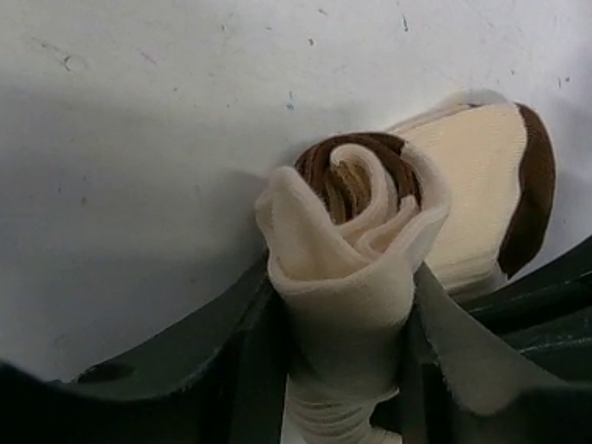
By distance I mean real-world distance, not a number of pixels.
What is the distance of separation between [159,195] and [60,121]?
2.5cm

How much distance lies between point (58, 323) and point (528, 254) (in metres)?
0.14

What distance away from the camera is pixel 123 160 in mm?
131

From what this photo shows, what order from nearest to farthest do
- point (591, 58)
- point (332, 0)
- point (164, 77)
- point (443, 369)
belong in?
point (443, 369) < point (164, 77) < point (332, 0) < point (591, 58)

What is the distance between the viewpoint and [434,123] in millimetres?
177

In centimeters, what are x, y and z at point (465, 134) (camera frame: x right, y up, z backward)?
(5.0, 2.6, -17.7)

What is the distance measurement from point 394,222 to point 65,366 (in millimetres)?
73

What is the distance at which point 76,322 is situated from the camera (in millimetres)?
132

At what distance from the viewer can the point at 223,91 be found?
0.464 feet

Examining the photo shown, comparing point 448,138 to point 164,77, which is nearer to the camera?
point 164,77

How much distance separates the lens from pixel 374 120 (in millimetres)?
172

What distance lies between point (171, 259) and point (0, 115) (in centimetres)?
4.6

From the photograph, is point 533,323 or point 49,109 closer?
point 49,109

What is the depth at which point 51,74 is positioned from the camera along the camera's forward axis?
0.12m

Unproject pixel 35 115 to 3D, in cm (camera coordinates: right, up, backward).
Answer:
(-4.8, 2.0, -11.9)

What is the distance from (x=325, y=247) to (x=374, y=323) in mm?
17

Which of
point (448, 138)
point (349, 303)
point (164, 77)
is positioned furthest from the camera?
point (448, 138)

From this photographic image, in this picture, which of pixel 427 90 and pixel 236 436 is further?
pixel 427 90

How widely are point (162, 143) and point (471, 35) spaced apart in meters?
0.11

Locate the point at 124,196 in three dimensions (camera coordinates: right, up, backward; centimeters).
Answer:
(-3.5, 0.5, -13.3)

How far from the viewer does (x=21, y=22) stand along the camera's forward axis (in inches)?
4.50

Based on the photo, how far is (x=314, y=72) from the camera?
156 mm

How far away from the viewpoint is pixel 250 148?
0.15 m
